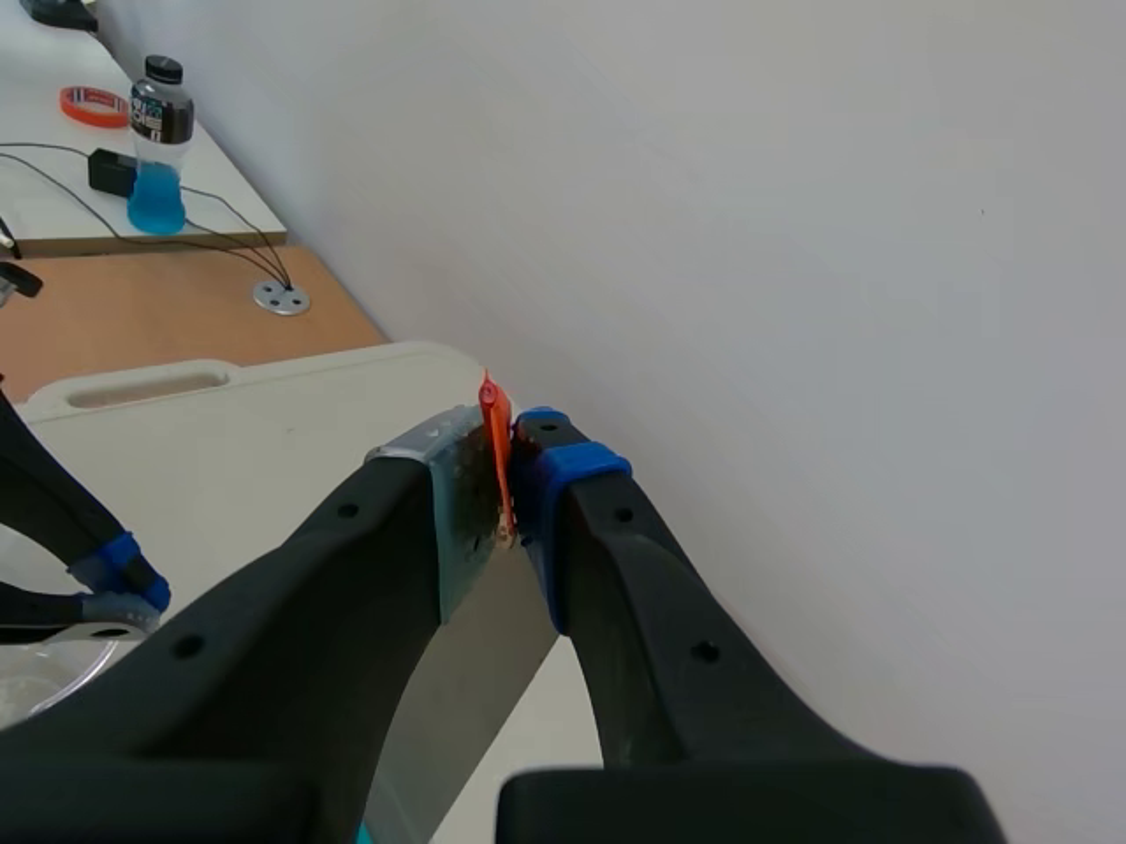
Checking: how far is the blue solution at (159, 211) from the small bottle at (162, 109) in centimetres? 14.6 centimeters
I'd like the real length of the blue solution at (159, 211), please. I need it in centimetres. 9.0 centimeters
